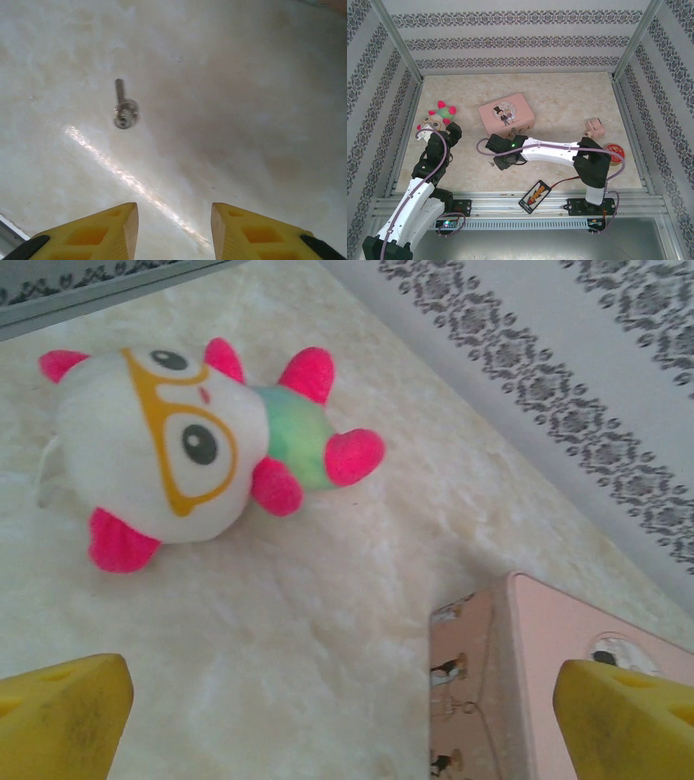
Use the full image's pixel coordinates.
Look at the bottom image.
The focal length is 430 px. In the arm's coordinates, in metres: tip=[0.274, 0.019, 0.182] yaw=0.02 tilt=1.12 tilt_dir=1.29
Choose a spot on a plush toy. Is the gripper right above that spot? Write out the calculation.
Plush toy: at (184, 455)
Where the gripper would land: (165, 747)
Error right in the image ≈ -0.034 m, ignoring height (the point only appears right of the landing spot because of the viewpoint)
Error up in the image ≈ 0.126 m
Image right, in the arm's axes = (cos(yaw), sin(yaw)) = (cos(0.02), sin(0.02)) = (1.000, 0.020)
Image up, in the arm's axes = (-sin(yaw), cos(yaw)) = (-0.020, 1.000)
Move = error right · image right + error up · image up = -0.034 · (1.000, 0.020) + 0.126 · (-0.020, 1.000) = (-0.037, 0.125) m
Target = tip + move = (0.274, 0.019) + (-0.037, 0.125) = (0.237, 0.144) m
Length of the move = √((-0.037)² + 0.125²) = 0.130 m
Lined up (within 0.02 m)? 0.130 ≥ 0.02, so no
